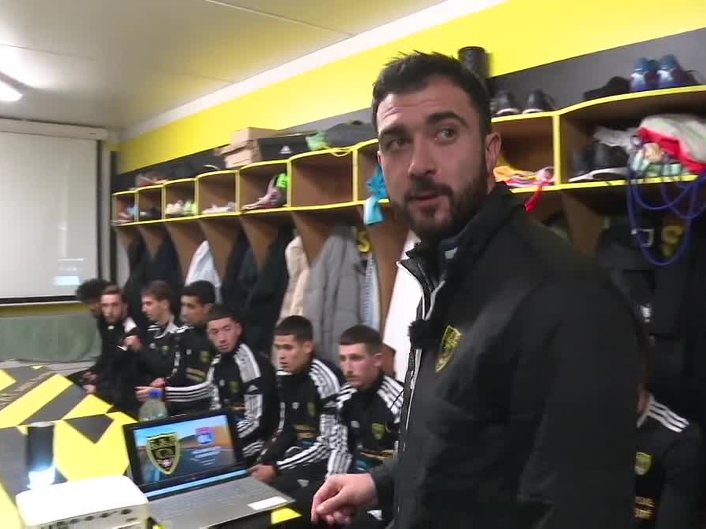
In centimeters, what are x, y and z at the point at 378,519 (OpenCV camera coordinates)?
(8, 84, 208)

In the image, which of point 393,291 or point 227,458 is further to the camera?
point 393,291

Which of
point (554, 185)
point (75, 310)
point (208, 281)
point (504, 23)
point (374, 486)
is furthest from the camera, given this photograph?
point (75, 310)

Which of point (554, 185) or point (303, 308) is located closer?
point (554, 185)

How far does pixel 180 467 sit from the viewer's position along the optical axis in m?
1.59

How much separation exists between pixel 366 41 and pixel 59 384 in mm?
2289

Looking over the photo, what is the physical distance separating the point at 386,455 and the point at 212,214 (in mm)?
2102

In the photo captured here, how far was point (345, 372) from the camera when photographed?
2414mm

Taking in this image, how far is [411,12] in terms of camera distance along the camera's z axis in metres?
2.97

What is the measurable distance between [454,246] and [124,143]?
546cm

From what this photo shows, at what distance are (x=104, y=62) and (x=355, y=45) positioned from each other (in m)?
1.53

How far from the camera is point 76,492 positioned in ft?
4.25

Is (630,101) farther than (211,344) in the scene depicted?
No

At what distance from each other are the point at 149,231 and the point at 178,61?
171 cm

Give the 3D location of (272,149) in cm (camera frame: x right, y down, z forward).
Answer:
(-43, -62, 339)

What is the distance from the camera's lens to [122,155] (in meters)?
5.80

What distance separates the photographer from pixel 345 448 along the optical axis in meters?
2.50

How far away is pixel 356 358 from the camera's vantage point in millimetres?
2379

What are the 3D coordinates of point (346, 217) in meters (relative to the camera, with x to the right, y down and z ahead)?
(-0.03, -0.25, 3.33)

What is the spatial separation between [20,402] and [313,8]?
219cm

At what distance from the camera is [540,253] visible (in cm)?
79

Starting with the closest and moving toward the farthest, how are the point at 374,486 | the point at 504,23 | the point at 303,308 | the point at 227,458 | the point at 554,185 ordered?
the point at 374,486 < the point at 227,458 < the point at 554,185 < the point at 504,23 < the point at 303,308

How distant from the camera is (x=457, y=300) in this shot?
891 mm
